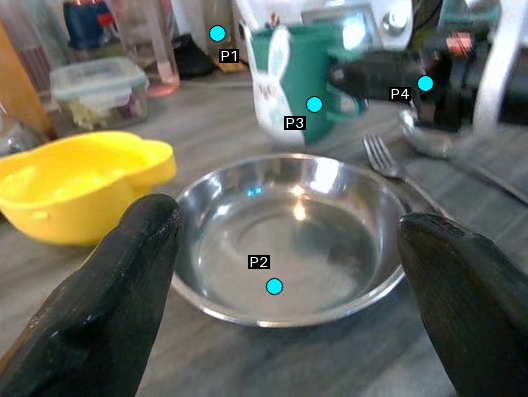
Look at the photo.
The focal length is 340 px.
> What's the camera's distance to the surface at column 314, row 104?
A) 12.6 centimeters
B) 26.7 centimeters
B
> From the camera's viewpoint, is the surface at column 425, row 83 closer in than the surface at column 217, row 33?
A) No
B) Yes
B
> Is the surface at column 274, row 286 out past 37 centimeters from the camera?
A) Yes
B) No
B
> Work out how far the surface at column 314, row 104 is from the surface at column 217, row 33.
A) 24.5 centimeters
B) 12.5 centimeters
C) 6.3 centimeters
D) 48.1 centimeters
D
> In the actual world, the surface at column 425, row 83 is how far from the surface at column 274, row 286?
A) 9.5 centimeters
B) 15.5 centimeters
B
